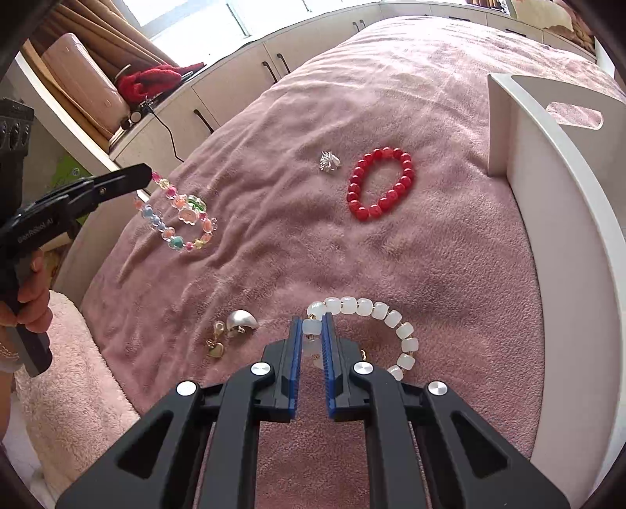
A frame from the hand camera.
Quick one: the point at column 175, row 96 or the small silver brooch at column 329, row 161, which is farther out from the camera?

point at column 175, row 96

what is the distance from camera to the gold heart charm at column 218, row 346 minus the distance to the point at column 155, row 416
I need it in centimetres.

13.1

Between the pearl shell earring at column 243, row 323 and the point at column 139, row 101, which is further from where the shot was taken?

point at column 139, row 101

